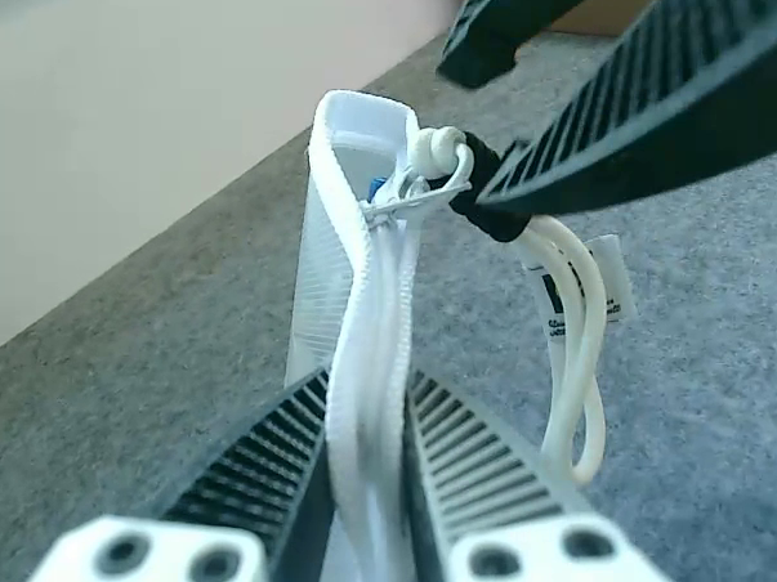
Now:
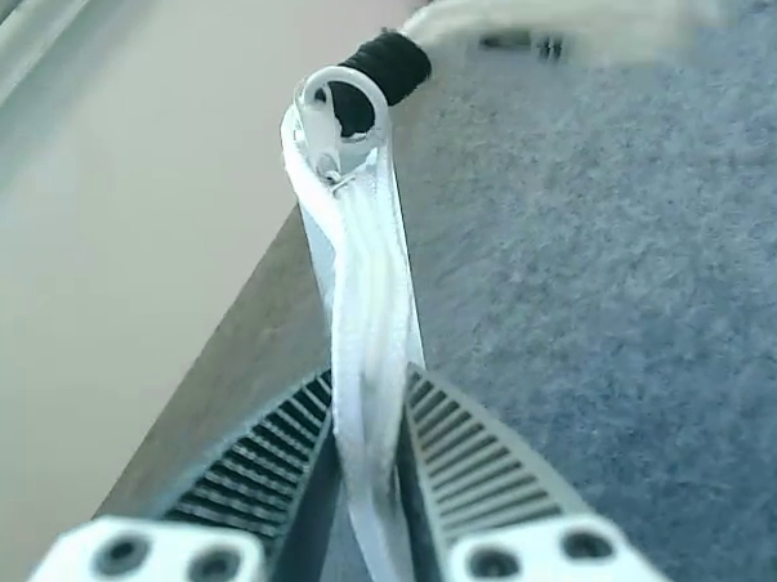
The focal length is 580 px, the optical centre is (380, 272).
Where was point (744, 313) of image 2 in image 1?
[635, 408]
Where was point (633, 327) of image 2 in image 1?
[540, 389]
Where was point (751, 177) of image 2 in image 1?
[675, 297]
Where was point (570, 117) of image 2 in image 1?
hidden
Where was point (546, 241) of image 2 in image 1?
[487, 288]
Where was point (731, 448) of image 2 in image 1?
hidden
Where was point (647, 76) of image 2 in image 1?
hidden
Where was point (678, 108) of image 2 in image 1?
[632, 217]
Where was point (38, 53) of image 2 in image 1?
out of view
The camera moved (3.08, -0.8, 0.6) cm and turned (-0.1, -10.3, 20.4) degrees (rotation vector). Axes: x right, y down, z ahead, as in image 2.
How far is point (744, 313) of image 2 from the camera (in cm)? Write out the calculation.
Same point in image 1: (635, 408)
Lens distortion: small
With the camera's turn undone = (635, 408) rotated by (0.1, 10.3, -20.4) degrees = (806, 294)
Parallax in x = 806 - 744 = 62 px
Pixels from centre = 806 - 380 = 426 px
Depth = (focal length * move right - pixels from centre * move ahead) / parallax = (580 * 3.08 - 426 * 0.6) / 62 = (1786.4 - 255.6) / 62 = 1530.8 / 62 = 24.7 cm
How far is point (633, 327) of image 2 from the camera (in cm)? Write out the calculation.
Same point in image 1: (540, 389)
Lens distortion: small
With the camera's turn undone = (540, 389) rotated by (0.1, 10.3, -20.4) degrees = (691, 310)
Parallax in x = 691 - 633 = 58 px
Pixels from centre = 691 - 380 = 311 px
Depth = (focal length * move right - pixels from centre * move ahead) / parallax = (580 * 3.08 - 311 * 0.6) / 58 = (1786.4 - 186.6) / 58 = 1599.8 / 58 = 27.6 cm
